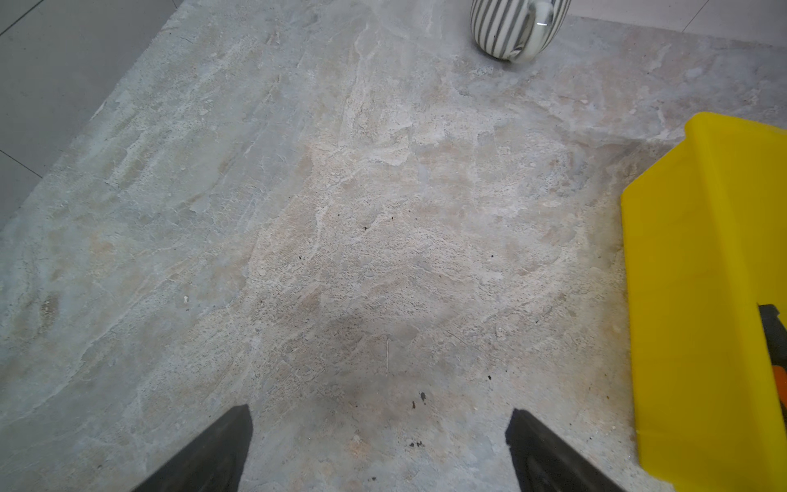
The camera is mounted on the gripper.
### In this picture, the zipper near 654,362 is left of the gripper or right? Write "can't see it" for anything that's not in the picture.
can't see it

### Where in the image do you see the grey striped mug, and how far from the camera (in mm)? Write "can't see it" for anything that's not in the picture.
510,26, 284 mm

